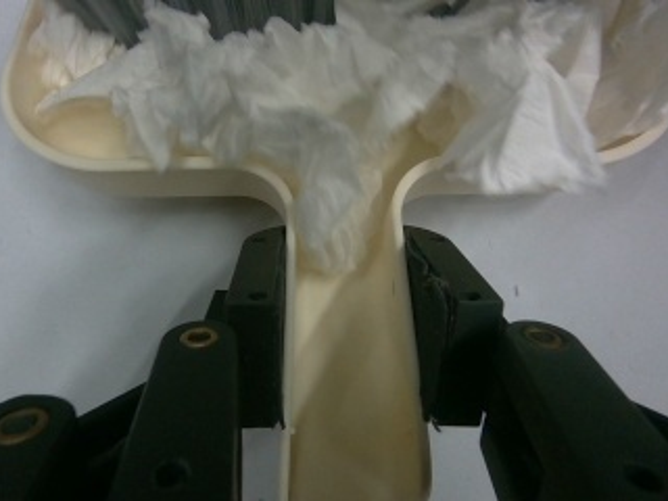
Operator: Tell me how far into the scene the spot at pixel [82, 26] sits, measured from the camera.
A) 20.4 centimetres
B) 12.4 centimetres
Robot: B
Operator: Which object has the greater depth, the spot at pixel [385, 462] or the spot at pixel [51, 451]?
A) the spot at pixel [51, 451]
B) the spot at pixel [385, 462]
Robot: B
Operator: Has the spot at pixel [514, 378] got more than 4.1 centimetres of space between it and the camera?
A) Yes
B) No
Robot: A
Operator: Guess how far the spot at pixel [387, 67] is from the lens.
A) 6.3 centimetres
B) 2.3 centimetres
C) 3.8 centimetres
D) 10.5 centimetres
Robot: D
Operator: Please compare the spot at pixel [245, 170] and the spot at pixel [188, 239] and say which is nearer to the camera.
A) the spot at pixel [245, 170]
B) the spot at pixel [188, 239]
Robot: A
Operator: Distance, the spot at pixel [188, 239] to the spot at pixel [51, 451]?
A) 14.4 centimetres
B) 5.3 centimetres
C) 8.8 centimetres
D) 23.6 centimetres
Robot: C
